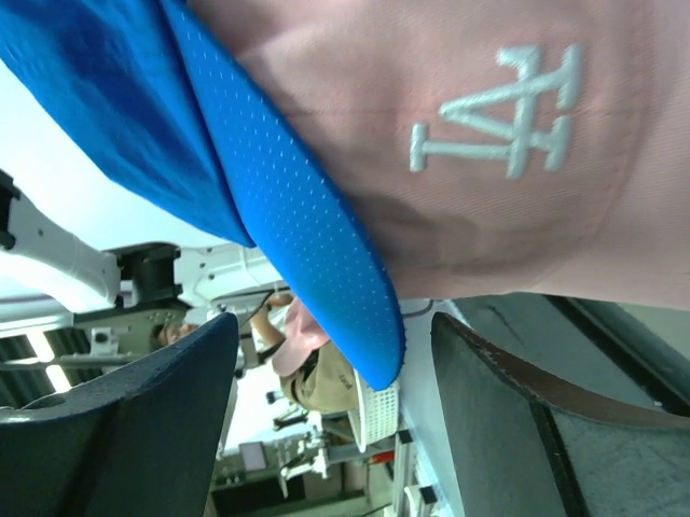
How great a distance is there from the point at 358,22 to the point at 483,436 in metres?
0.101

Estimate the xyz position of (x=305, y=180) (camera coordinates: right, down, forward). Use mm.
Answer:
(-11, -22, 115)

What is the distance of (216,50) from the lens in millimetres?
105

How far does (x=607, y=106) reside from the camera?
0.322ft

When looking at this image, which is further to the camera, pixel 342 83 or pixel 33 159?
pixel 33 159

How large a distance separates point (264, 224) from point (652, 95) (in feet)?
0.357

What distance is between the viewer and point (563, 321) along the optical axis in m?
0.341

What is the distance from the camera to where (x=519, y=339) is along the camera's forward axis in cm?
40.4

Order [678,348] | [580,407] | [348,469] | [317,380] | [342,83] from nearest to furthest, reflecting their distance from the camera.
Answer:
[580,407]
[342,83]
[678,348]
[317,380]
[348,469]

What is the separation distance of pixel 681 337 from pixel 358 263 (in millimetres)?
230

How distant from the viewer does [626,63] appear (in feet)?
0.309

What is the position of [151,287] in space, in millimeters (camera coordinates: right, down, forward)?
(-230, 30, 501)

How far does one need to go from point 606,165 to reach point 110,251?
0.547m

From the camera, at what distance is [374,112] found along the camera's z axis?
0.108m

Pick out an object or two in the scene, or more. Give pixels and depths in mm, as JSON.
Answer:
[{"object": "pink fabric cap", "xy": [485, 215], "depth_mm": 117}]

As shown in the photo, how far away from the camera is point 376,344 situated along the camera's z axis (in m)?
0.140

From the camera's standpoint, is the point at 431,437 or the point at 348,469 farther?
the point at 348,469

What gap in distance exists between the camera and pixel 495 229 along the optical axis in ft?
0.395
